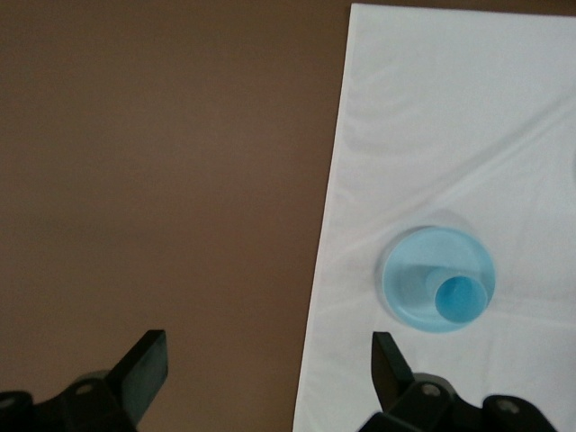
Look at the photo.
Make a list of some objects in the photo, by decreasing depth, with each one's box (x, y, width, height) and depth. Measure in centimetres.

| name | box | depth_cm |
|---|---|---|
| light blue plate | [382, 227, 113, 105] | 60.0 |
| white cloth | [293, 4, 283, 428] | 56.6 |

